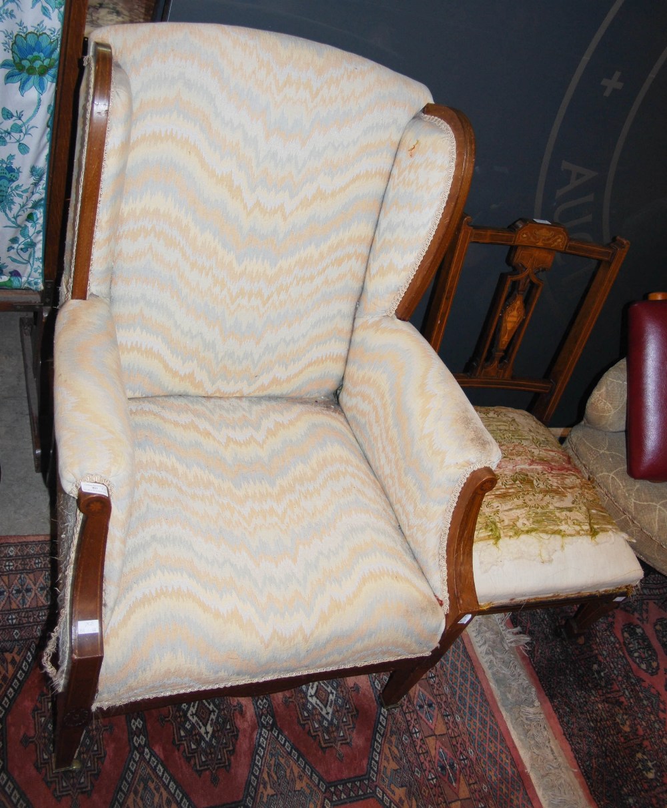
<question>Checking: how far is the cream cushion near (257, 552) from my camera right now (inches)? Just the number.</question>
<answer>64.5</answer>
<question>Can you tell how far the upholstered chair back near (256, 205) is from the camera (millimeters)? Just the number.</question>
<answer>1765</answer>
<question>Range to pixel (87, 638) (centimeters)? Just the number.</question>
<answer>143.7</answer>
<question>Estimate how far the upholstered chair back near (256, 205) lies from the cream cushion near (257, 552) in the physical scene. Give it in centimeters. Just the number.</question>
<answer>59.4</answer>
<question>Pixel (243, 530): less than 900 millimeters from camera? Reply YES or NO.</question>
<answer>NO.</answer>
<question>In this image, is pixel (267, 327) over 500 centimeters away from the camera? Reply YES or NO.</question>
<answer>NO.</answer>
